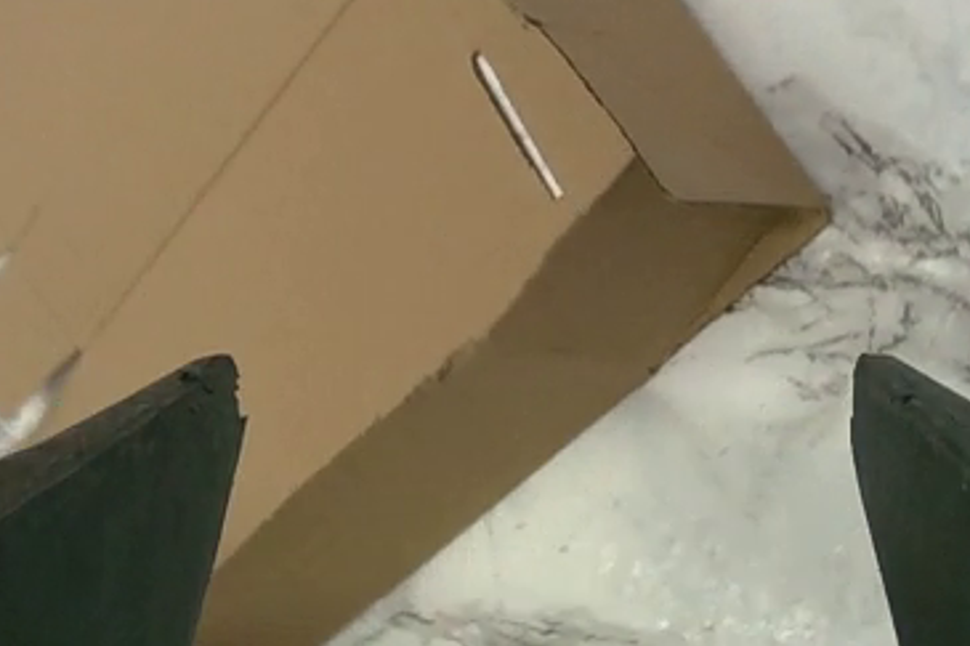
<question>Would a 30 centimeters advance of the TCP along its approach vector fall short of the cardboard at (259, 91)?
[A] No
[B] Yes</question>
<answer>[A] No</answer>
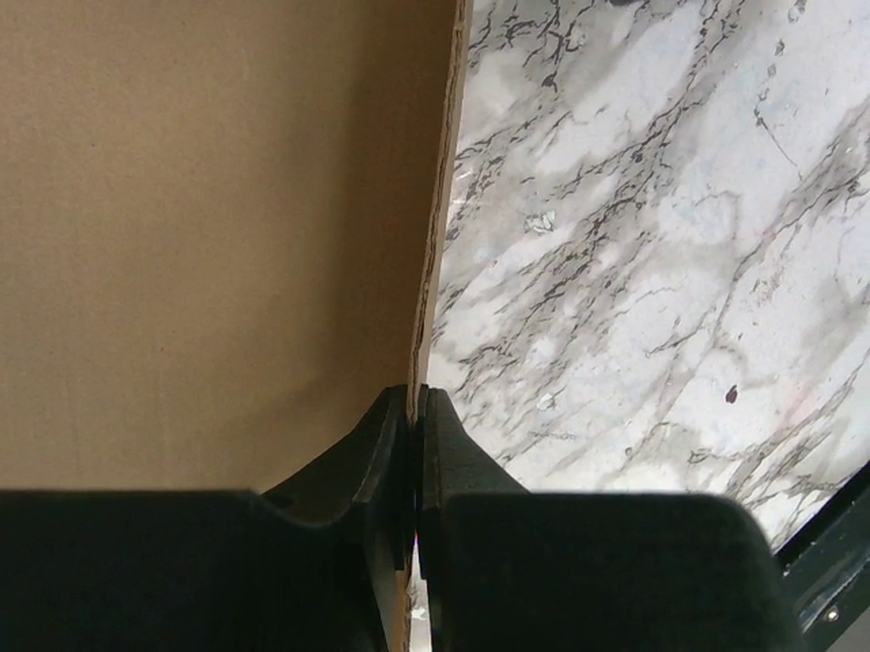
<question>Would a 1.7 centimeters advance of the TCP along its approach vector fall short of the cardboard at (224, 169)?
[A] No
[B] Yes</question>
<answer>[B] Yes</answer>
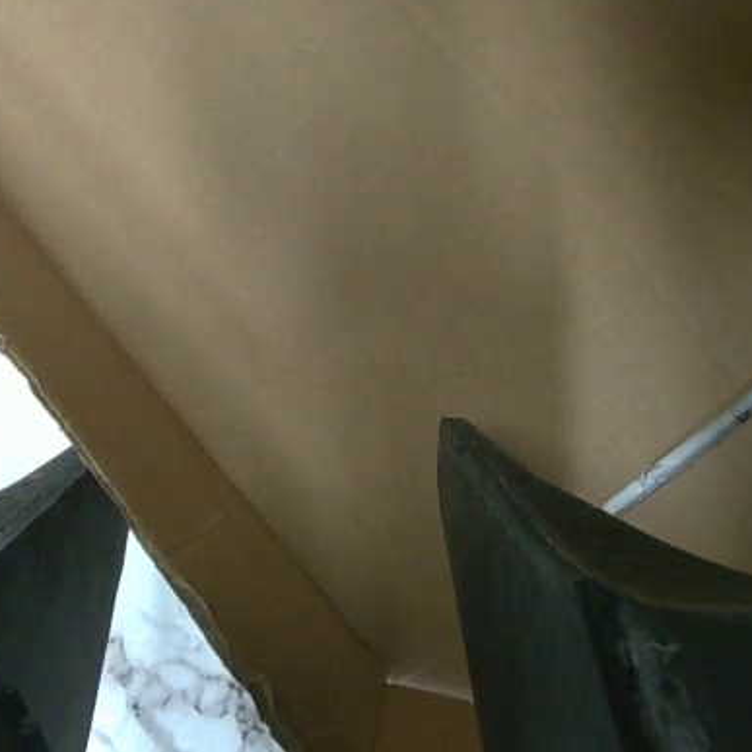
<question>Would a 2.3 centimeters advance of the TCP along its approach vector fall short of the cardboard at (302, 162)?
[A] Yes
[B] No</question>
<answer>[A] Yes</answer>
